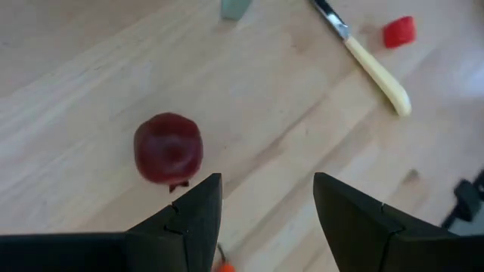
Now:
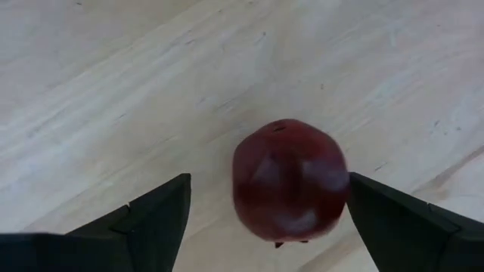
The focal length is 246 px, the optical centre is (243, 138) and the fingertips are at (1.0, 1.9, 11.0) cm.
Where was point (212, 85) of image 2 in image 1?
[117, 96]
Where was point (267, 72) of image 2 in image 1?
[154, 86]
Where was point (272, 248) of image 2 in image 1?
[168, 193]
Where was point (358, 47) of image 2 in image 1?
[215, 66]
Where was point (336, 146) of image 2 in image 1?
[194, 125]
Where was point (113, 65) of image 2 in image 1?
[39, 85]
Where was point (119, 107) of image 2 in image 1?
[48, 115]
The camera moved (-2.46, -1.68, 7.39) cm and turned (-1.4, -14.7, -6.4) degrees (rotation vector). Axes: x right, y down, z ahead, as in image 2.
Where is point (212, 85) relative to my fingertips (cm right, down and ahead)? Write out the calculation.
Same point in image 1: (117, 96)
Lens distortion: small
With the camera's turn undone = (117, 96) rotated by (1.4, 14.7, 6.4) degrees = (193, 84)
Shift in x = 193 - 212 = -19 px
Pixels from centre = 193 - 243 = -50 px
Depth = (focal length · move right - pixels from centre · move ahead) / shift = (246 · (-2.46) - (-50) · 7.39) / (-19) = (-605.16 - (-369.5)) / (-19) = -235.66 / (-19) = 12.4 cm
Right of the camera = (x - centre x) · depth / focal length = (212 - 243) · 12.4 / 246 = -1.6 cm
Down from the camera = (y - centre y) · depth / focal length = (85 - 138) · 12.4 / 246 = -2.7 cm
From the fingertips = (right, down, depth) - fingertips = (-1.6, -2.7, 12.4) - (1.0, 1.9, 11.0) = (-2.6, -4.6, 1.4) cm
If I closed now, would that point be between the fingertips? no
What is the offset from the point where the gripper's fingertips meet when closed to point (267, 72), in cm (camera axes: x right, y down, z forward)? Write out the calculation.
Same point in image 1: (154, 86)
Lens distortion: small
With the camera's turn undone = (154, 86) rotated by (1.4, 14.7, 6.4) degrees = (226, 77)
Shift in x = 226 - 267 = -41 px
Pixels from centre = 226 - 243 = -17 px
Depth = (focal length · move right - pixels from centre · move ahead) / shift = (246 · (-2.46) - (-17) · 7.39) / (-41) = (-605.16 - (-125.63)) / (-41) = -479.53 / (-41) = 11.7 cm
Right of the camera = (x - centre x) · depth / focal length = (267 - 243) · 11.7 / 246 = 1.1 cm
Down from the camera = (y - centre y) · depth / focal length = (72 - 138) · 11.7 / 246 = -3.1 cm
From the fingertips = (right, down, depth) - fingertips = (1.1, -3.1, 11.7) - (1.0, 1.9, 11.0) = (0.1, -5.0, 0.7) cm
If I closed now, would that point be between the fingertips? no
